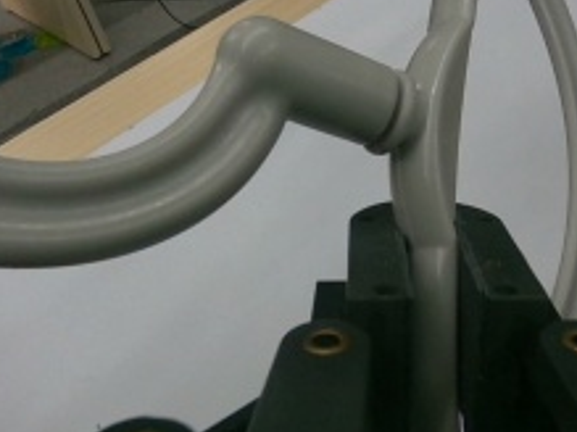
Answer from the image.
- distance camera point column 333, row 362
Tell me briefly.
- It's roughly 3 in from the lens.
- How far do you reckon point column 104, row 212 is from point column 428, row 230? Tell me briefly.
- approx 2 in
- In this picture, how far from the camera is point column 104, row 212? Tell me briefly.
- About 3 in.
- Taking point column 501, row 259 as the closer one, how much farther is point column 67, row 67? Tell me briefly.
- About 67 in further away.
